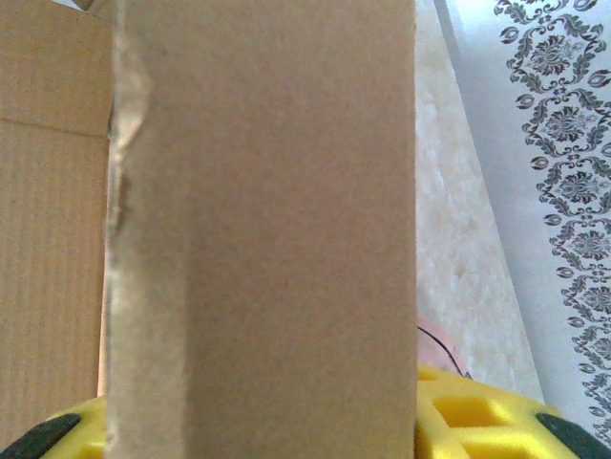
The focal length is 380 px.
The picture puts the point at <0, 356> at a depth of 15 centimeters.
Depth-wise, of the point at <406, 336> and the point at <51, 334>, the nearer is the point at <406, 336>.
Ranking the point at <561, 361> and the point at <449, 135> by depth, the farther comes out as the point at <561, 361>.
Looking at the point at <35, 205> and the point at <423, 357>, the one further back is the point at <423, 357>.
